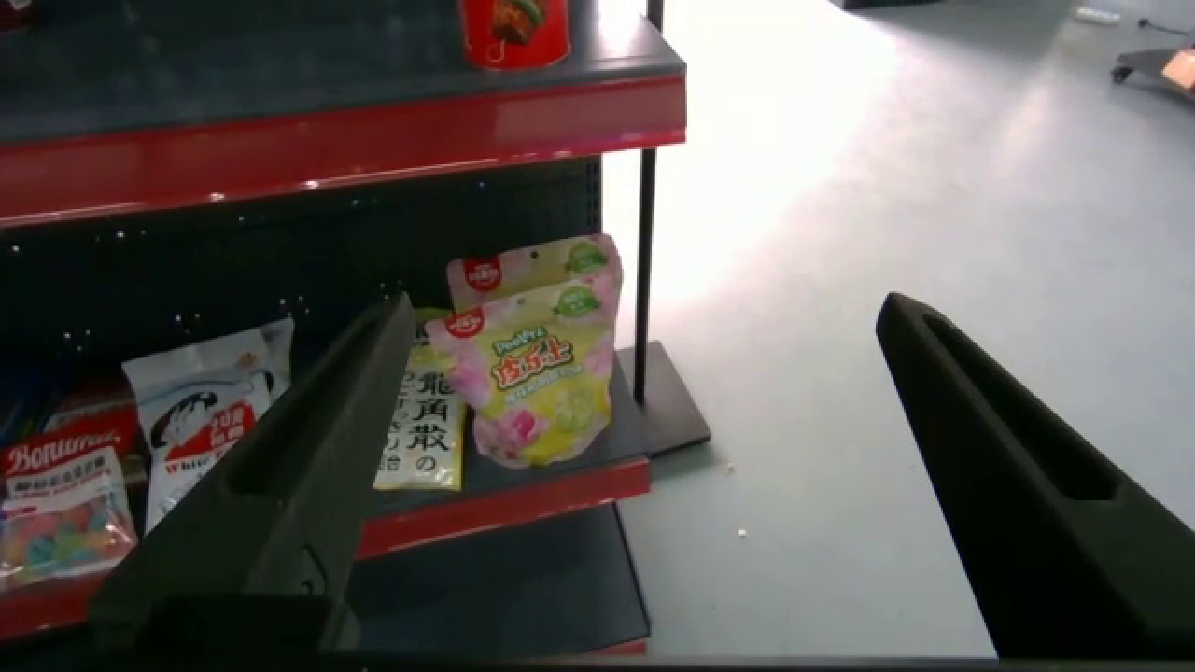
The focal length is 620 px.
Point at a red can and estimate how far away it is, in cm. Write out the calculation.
Position in the image: (516, 28)
Endpoints: (465, 34), (568, 34)
Apparent span = 568 - 465 = 103 px
True span: about 6.0 cm
Depth = focal length * true span / apparent span = 620 * 6.0 / 103 = 36.1 cm
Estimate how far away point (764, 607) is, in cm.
106.3
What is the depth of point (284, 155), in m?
0.330
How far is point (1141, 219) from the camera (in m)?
1.854
